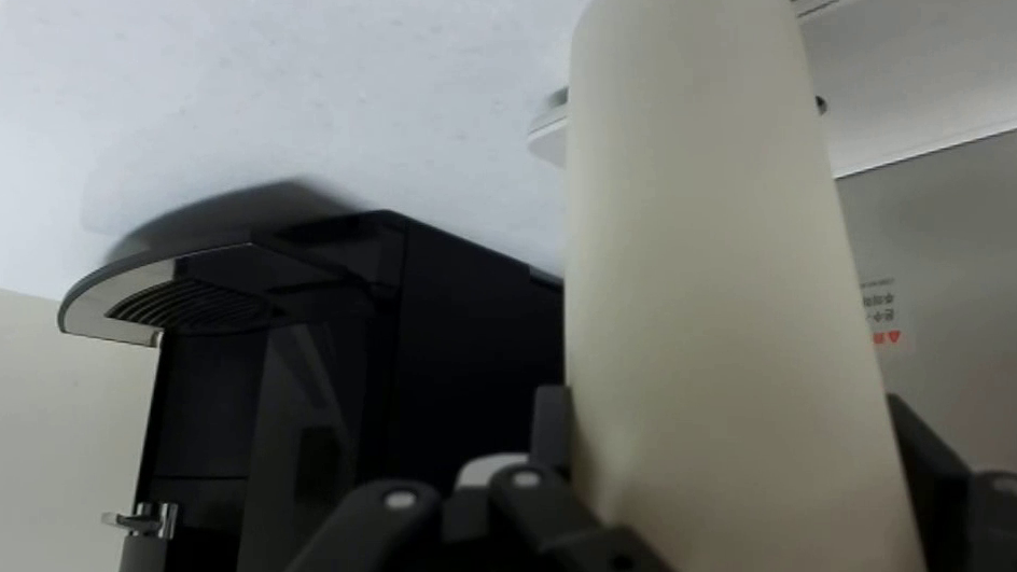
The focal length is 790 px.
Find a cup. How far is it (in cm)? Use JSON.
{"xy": [706, 267], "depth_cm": 14.2}
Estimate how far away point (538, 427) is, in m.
0.145
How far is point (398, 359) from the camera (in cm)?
39.9
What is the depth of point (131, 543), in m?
0.450
